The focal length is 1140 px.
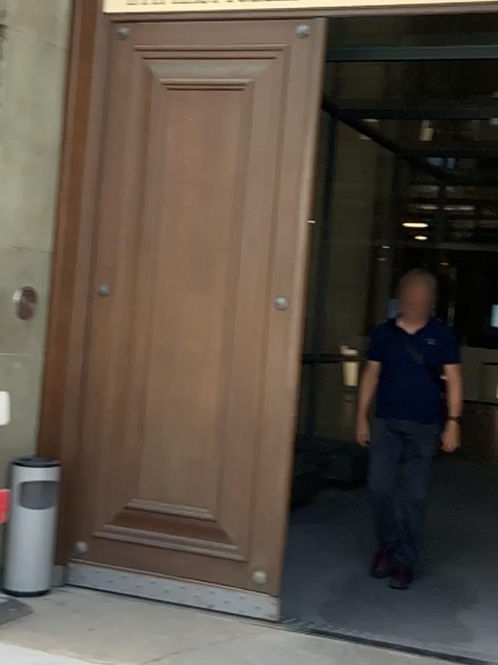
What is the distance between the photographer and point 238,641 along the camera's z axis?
15.7ft

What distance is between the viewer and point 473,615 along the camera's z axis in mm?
5004

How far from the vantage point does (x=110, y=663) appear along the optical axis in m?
4.51

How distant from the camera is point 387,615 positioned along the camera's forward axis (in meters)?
5.00
